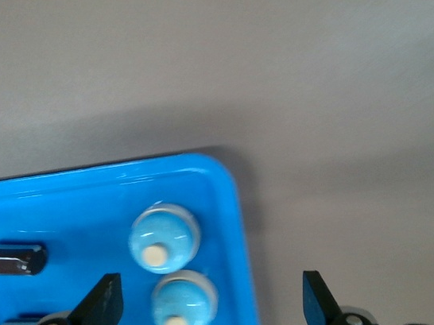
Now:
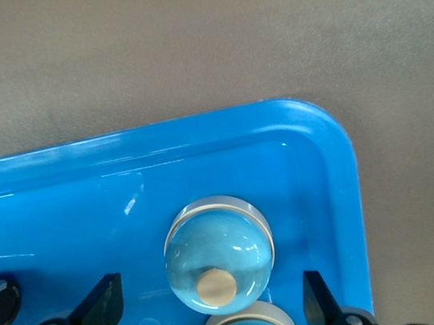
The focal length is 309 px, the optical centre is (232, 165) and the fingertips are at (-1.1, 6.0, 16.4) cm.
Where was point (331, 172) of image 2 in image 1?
[221, 195]
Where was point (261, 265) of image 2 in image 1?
[185, 245]
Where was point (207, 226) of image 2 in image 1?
[154, 221]
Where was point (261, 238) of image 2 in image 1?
[186, 229]
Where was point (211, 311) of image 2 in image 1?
[153, 271]
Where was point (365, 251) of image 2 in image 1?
[242, 241]
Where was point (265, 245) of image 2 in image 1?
[189, 234]
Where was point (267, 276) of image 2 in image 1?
[189, 252]
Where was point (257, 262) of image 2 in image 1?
[181, 243]
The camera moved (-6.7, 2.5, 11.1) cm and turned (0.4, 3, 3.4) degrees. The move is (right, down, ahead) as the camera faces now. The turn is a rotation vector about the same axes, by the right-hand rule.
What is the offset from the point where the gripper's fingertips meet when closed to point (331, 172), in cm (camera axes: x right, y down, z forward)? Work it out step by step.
Match in image 1: (221, 195)
Lens distortion: small
With the camera's turn undone = (221, 195) rotated by (-0.4, -3, -3.4) degrees = (207, 198)
Parallax in x = 207 − 331 = -124 px
Pixels from centre = 207 − 232 = -25 px
Depth = (focal length × move right − pixels from centre × move ahead) / parallax = (309 × (-6.7) − (-25) × 11.1) / (-124) = (-2070.3 − (-277.5)) / (-124) = -1792.8 / (-124) = 14.5 cm
Right of the camera = (x − centre x) × depth / focal length = (331 − 232) × 14.5 / 309 = 4.6 cm
Down from the camera = (y − centre y) × depth / focal length = (172 − 165) × 14.5 / 309 = 0.3 cm
From the fingertips = (right, down, depth) − fingertips = (4.6, 0.3, 14.5) − (-1.1, 6.0, 16.4) = (5.7, -5.7, -1.9) cm
Between the fingers? no
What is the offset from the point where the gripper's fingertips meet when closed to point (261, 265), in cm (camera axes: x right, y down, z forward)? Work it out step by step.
Match in image 1: (185, 245)
Lens distortion: small
With the camera's turn undone = (185, 245) rotated by (-0.4, -3, -3.4) degrees = (173, 251)
Parallax in x = 173 − 261 = -88 px
Pixels from centre = 173 − 232 = -59 px
Depth = (focal length × move right − pixels from centre × move ahead) / parallax = (309 × (-6.7) − (-59) × 11.1) / (-88) = (-2070.3 − (-654.9)) / (-88) = -1415.4 / (-88) = 16.1 cm
Right of the camera = (x − centre x) × depth / focal length = (261 − 232) × 16.1 / 309 = 1.5 cm
Down from the camera = (y − centre y) × depth / focal length = (265 − 165) × 16.1 / 309 = 5.2 cm
From the fingertips = (right, down, depth) − fingertips = (1.5, 5.2, 16.1) − (-1.1, 6.0, 16.4) = (2.6, -0.8, -0.3) cm
Between the fingers? maybe
